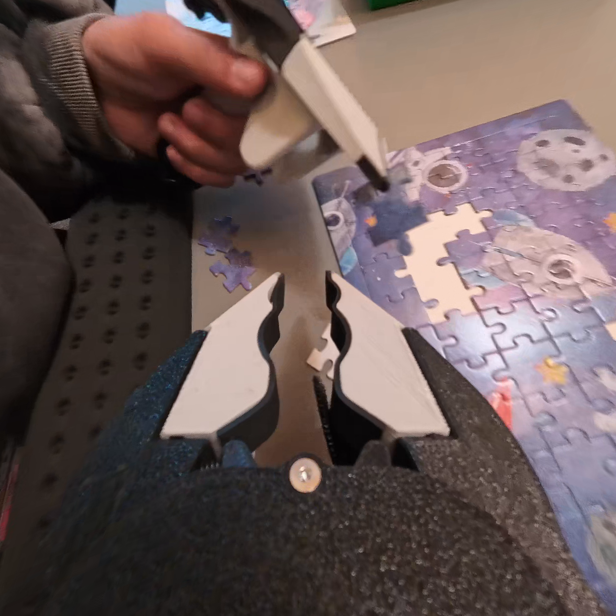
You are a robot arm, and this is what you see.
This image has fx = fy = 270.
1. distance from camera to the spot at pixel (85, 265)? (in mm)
211 mm.
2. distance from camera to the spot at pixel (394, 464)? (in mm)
66 mm.
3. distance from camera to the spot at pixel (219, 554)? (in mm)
43 mm.
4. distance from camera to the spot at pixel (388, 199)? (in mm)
216 mm.
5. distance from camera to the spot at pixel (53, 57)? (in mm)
155 mm.
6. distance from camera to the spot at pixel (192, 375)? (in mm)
78 mm.
